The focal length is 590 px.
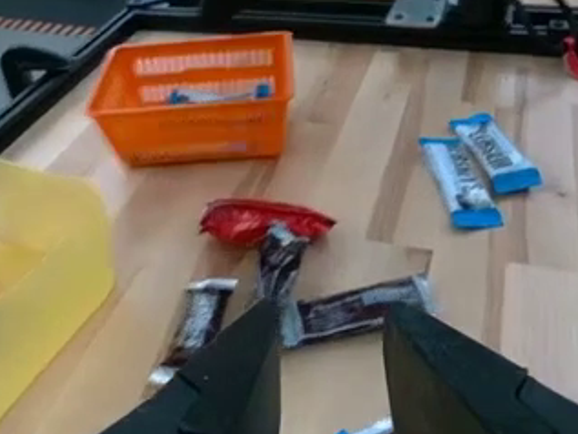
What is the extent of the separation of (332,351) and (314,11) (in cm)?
43.5

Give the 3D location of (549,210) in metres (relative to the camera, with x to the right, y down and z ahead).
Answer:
(0.172, -0.004, 0.392)

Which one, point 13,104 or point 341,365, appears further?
point 13,104

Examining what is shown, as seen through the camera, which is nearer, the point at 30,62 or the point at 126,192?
the point at 126,192

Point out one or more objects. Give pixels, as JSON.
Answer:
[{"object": "yellow tray", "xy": [39, 254]}]

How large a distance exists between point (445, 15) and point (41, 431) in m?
0.50

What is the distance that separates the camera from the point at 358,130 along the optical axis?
1.573ft

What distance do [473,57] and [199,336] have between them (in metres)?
0.39

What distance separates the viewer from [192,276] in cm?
36.8

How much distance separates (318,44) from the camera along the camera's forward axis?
604 mm

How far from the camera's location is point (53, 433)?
0.29m

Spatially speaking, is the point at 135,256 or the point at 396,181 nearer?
the point at 135,256

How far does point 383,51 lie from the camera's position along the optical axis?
0.58 meters

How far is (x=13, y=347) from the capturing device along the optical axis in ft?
0.96

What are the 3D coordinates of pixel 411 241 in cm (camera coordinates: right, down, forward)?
(7.8, 1.6, 37.9)

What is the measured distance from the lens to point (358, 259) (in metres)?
0.37

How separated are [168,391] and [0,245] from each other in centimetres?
37.6

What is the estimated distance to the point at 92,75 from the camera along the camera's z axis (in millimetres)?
583
